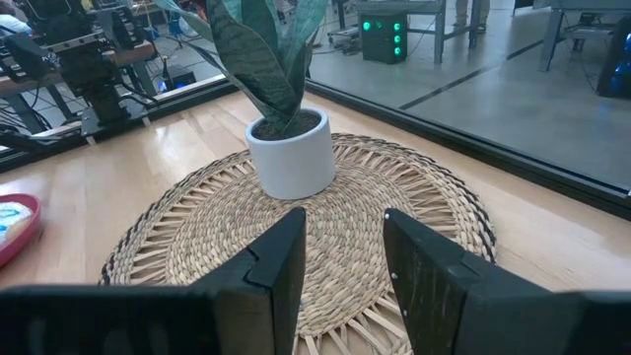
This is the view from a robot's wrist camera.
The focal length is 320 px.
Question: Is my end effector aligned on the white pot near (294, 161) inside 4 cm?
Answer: No

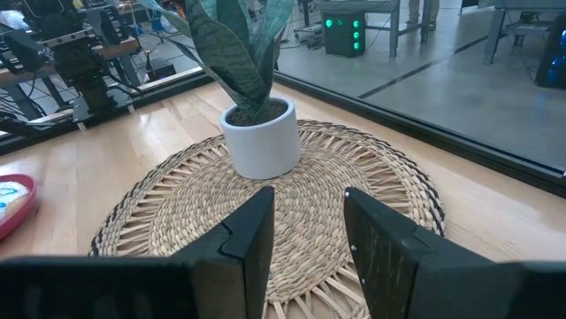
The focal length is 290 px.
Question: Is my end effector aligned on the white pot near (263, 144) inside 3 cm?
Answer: No

